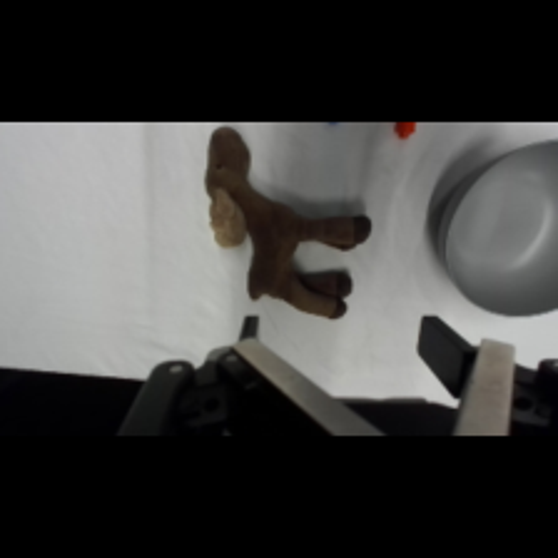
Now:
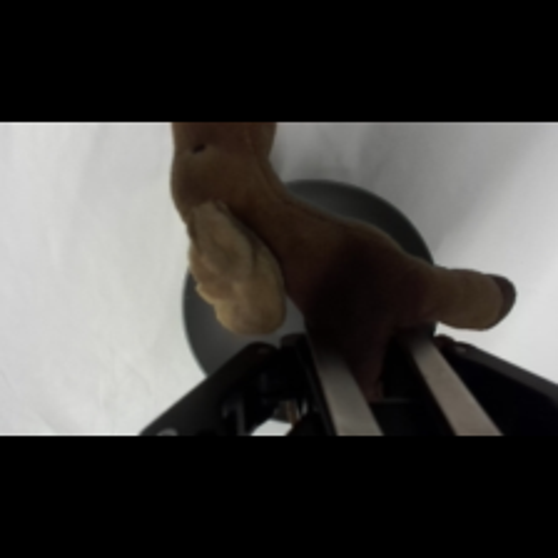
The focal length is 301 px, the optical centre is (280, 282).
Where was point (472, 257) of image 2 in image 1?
out of view
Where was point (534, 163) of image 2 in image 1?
out of view
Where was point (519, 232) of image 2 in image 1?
out of view
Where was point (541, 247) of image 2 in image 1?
out of view
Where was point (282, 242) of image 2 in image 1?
moved
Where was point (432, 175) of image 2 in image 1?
out of view
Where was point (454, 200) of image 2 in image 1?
out of view
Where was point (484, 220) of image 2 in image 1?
out of view
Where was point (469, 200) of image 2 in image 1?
out of view
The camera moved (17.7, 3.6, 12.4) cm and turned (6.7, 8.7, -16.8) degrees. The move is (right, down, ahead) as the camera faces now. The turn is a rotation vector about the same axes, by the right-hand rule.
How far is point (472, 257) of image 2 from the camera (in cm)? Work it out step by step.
Same point in image 1: out of view, so can't triangulate
Depth by eye: about 26.0 cm
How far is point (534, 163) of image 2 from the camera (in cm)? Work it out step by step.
Same point in image 1: out of view, so can't triangulate
Depth by eye: about 24.4 cm
